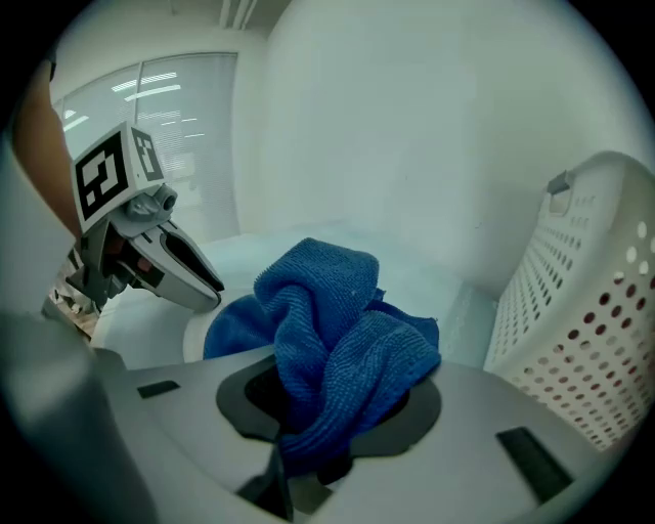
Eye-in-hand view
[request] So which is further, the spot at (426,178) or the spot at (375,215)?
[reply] The spot at (375,215).
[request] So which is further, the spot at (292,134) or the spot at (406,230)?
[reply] The spot at (292,134).
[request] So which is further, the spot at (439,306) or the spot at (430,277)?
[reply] The spot at (430,277).
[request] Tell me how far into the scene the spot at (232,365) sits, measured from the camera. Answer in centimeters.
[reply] 5.7 cm.
